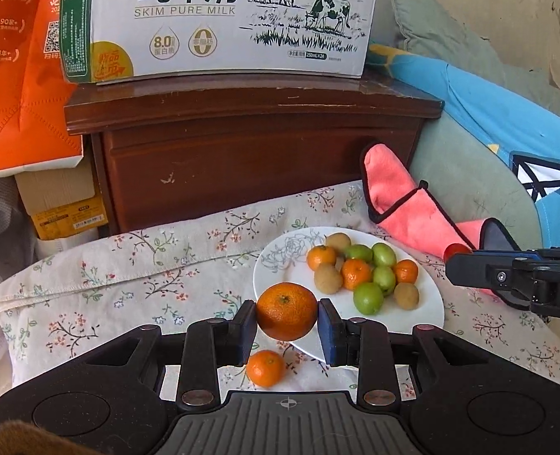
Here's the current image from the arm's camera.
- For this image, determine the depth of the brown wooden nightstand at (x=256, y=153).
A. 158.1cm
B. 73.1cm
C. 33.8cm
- C
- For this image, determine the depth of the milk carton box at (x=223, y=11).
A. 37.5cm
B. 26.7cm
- B
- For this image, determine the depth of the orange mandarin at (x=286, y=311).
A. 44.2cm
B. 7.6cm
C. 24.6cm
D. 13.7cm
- D
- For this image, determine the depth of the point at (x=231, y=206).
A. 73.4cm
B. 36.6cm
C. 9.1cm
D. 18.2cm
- B
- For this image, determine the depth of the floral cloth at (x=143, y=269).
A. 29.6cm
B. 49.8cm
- A
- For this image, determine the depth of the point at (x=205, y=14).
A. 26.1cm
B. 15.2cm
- A
